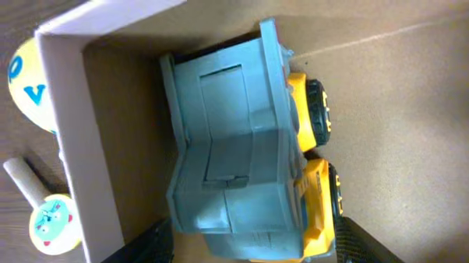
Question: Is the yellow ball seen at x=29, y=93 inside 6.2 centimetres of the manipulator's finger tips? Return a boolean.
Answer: False

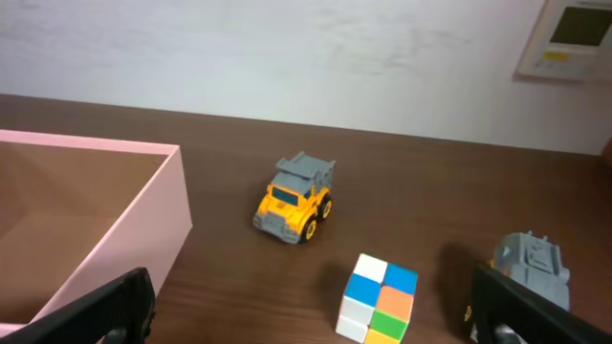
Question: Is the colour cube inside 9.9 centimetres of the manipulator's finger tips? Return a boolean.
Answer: False

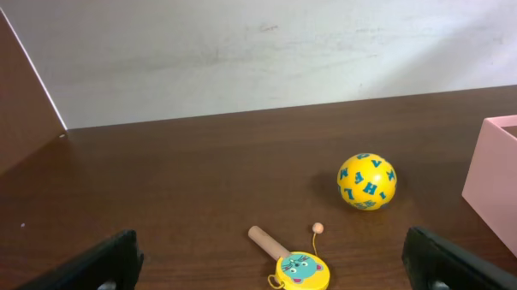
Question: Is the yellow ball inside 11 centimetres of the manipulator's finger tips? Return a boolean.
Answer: False

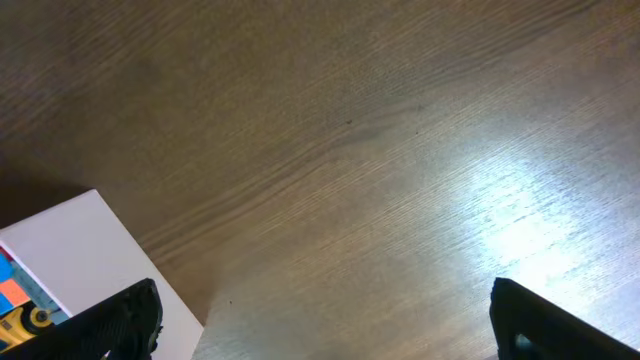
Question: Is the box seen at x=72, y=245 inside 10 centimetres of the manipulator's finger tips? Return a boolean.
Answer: False

